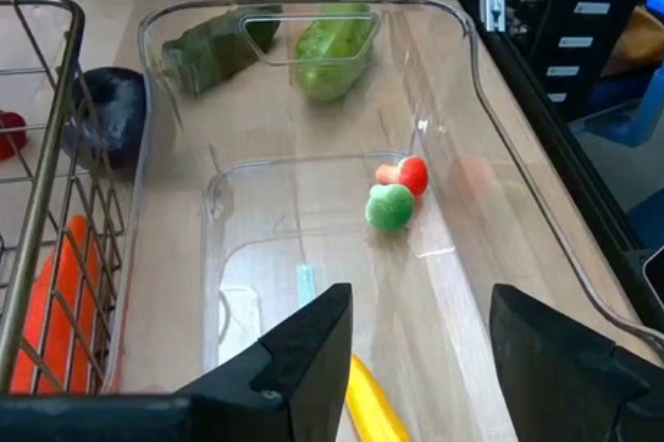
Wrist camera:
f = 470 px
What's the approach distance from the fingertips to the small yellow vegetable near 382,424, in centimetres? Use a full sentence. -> The approach depth from the fingertips to the small yellow vegetable near 382,424 is about 6.8 cm.
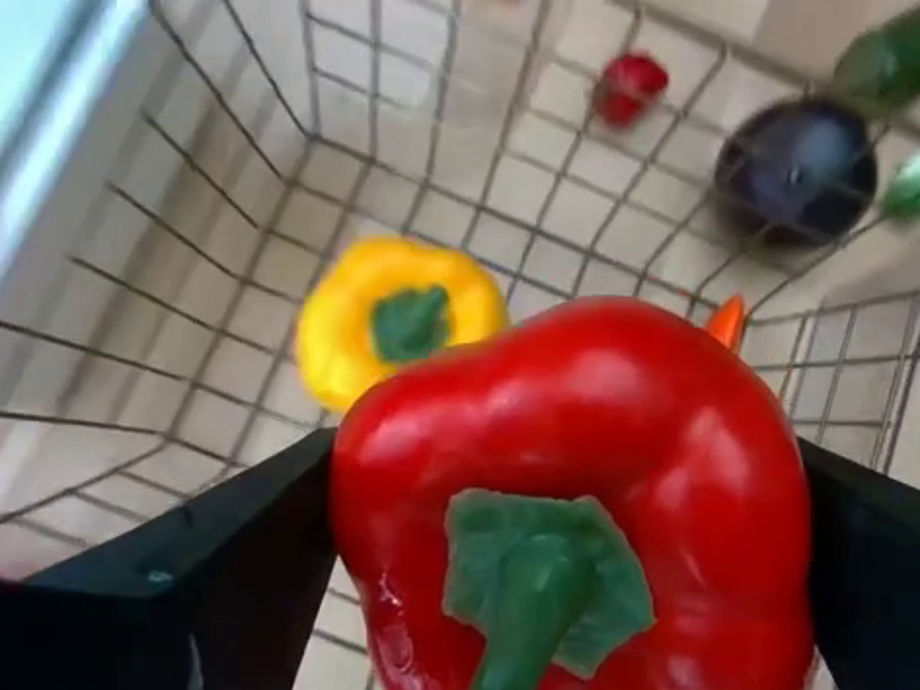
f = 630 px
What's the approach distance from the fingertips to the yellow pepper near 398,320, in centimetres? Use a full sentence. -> The approach depth from the fingertips to the yellow pepper near 398,320 is about 10.9 cm.
